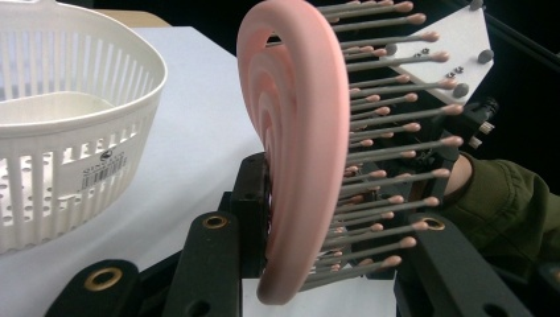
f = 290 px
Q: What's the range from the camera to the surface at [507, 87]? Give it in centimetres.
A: about 101.7 cm
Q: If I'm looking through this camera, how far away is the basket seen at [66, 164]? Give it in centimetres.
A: about 14.4 cm
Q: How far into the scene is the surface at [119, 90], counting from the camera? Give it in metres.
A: about 0.242 m
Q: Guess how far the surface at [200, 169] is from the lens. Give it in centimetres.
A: about 29.2 cm
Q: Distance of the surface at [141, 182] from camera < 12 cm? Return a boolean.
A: false
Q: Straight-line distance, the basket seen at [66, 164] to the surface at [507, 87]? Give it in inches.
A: about 51.0 in
